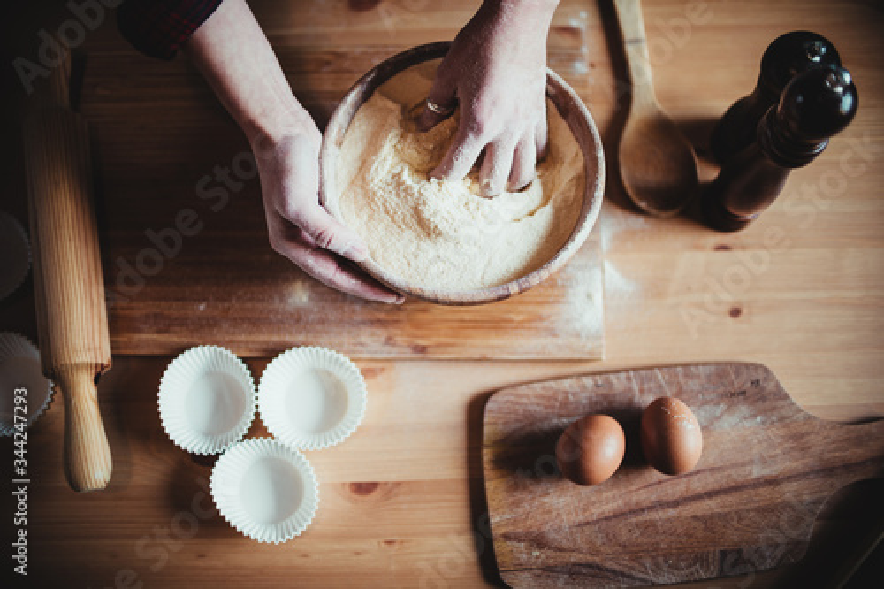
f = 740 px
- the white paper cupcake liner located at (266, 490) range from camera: 52.9 centimeters
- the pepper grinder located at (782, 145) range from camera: 47.4 centimeters
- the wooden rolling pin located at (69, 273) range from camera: 51.6 centimeters
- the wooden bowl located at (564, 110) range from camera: 49.5 centimeters
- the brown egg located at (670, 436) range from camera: 49.8 centimeters
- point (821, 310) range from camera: 56.3 centimeters
